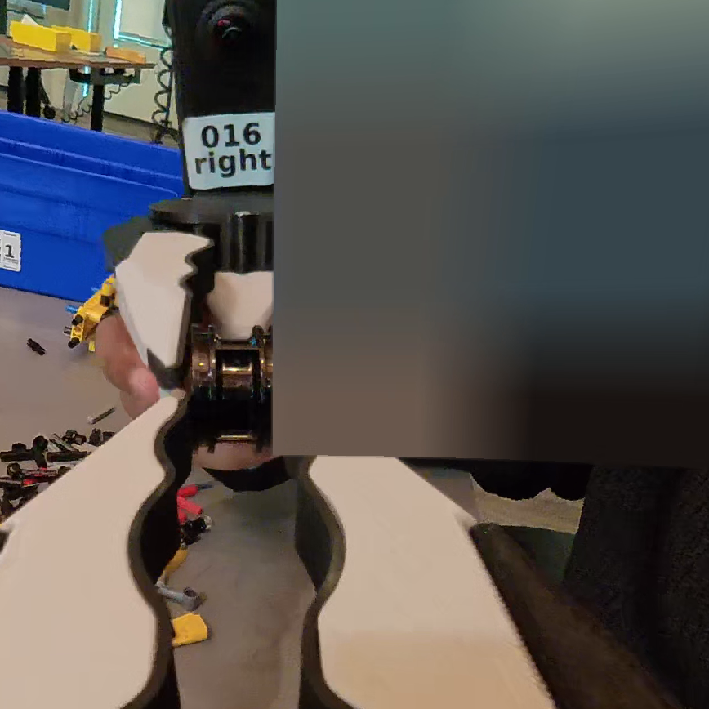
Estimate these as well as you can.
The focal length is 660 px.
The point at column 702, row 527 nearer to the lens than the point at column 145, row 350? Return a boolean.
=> false
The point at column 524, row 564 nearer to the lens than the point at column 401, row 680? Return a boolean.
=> false
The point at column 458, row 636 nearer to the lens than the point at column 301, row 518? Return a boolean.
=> true
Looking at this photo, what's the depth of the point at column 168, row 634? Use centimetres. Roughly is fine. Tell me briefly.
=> The point at column 168, row 634 sits about 7 cm away.
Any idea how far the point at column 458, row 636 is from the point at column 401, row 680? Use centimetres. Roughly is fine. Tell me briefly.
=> Close to 1 cm.
